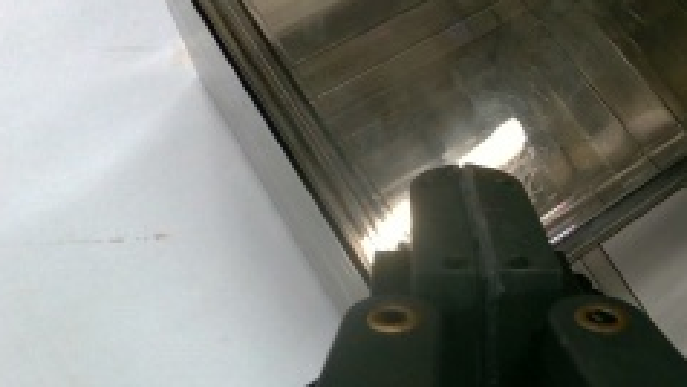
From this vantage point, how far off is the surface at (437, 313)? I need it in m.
The depth is 0.074 m.
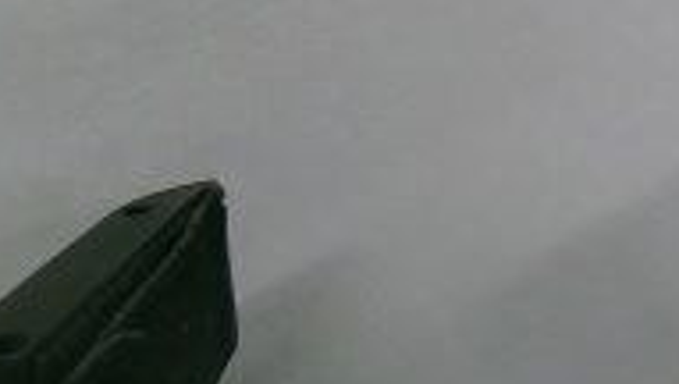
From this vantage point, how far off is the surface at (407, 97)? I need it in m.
The depth is 0.131 m.
